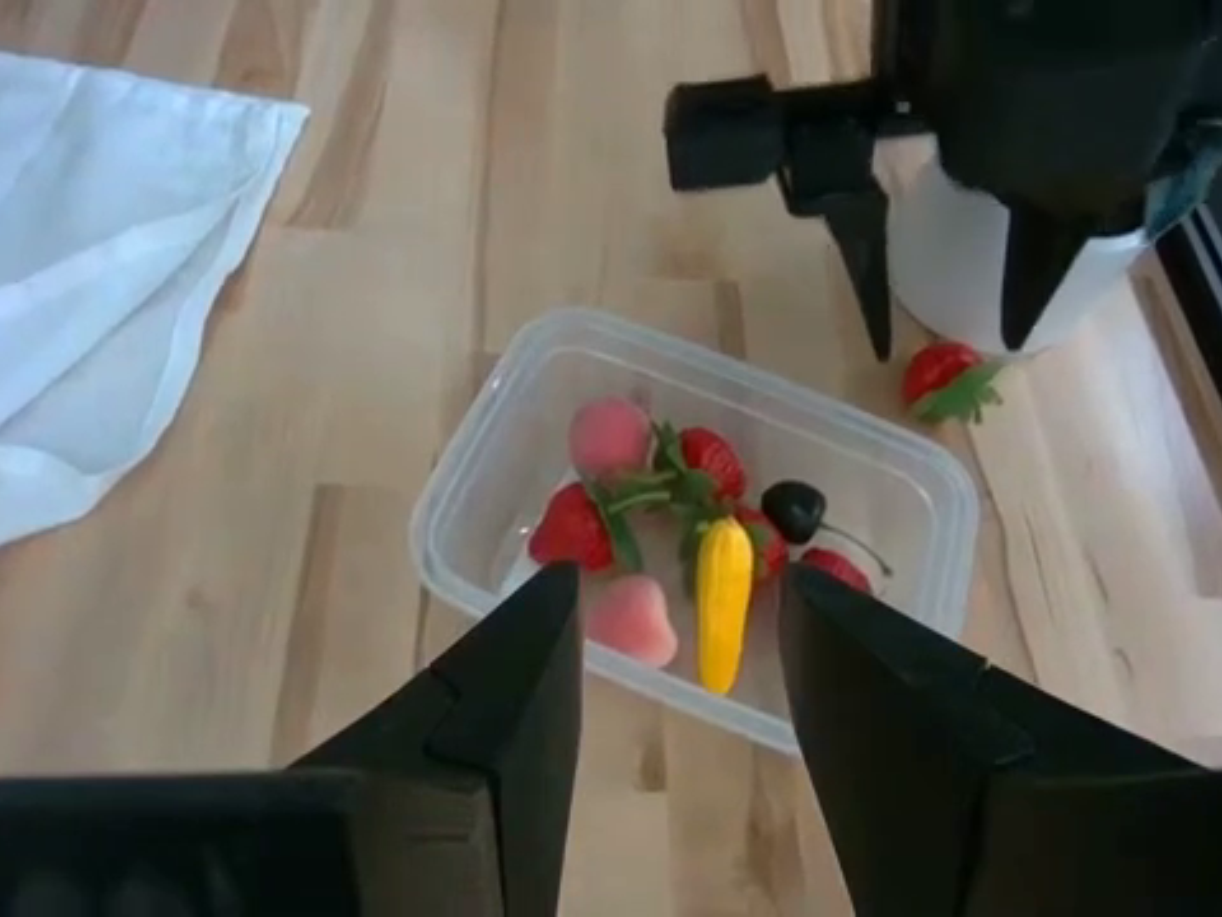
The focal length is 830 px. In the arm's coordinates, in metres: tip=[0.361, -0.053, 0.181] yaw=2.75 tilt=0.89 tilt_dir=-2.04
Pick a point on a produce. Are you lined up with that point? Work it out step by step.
Produce: at (630, 625)
Going straight down, the gripper lands at: (597, 805)
Offset right in the picture ≈ 0.008 m
Offset up in the picture ≈ 0.055 m
Picture right, in the arm's axes = (cos(yaw), sin(yaw)) = (cos(2.75), sin(2.75)) = (-0.924, 0.382)
Picture up, in the arm's axes = (-sin(yaw), cos(yaw)) = (-0.382, -0.924)
Move = offset right × picture right + offset up × picture up = 0.008 × (-0.924, 0.382) + 0.055 × (-0.382, -0.924) = (-0.028, -0.048) m
Goal = tip + move = (0.361, -0.053) + (-0.028, -0.048) = (0.333, -0.101) m
Length of the move = √((-0.028)² + (-0.048)²) = 0.056 m
Lined up (within 0.02 m)? 0.056 ≥ 0.02, so no
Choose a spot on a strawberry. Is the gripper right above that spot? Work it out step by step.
Strawberry: at (945, 373)
Going straight down, the gripper lands at: (597, 805)
Offset right in the picture ≈ 0.143 m
Offset up in the picture ≈ 0.168 m
Picture right, in the arm's axes = (cos(yaw), sin(yaw)) = (cos(2.75), sin(2.75)) = (-0.924, 0.382)
Picture up, in the arm's axes = (-sin(yaw), cos(yaw)) = (-0.382, -0.924)
Move = offset right × picture right + offset up × picture up = 0.143 × (-0.924, 0.382) + 0.168 × (-0.382, -0.924) = (-0.196, -0.101) m
Goal = tip + move = (0.361, -0.053) + (-0.196, -0.101) = (0.165, -0.154) m
Length of the move = √((-0.196)² + (-0.101)²) = 0.220 m
Lined up (within 0.02 m)? 0.220 ≥ 0.02, so no
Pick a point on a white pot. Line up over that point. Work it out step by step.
White pot: at (945, 220)
Going straight down, the gripper lands at: (597, 805)
Offset right in the picture ≈ 0.145 m
Offset up in the picture ≈ 0.233 m
Picture right, in the arm's axes = (cos(yaw), sin(yaw)) = (cos(2.75), sin(2.75)) = (-0.924, 0.382)
Picture up, in the arm's axes = (-sin(yaw), cos(yaw)) = (-0.382, -0.924)
Move = offset right × picture right + offset up × picture up = 0.145 × (-0.924, 0.382) + 0.233 × (-0.382, -0.924) = (-0.223, -0.160) m
Goal = tip + move = (0.361, -0.053) + (-0.223, -0.160) = (0.138, -0.213) m
Length of the move = √((-0.223)² + (-0.160)²) = 0.274 m
Lined up before the move (within 0.02 m)? 0.274 ≥ 0.02, so no
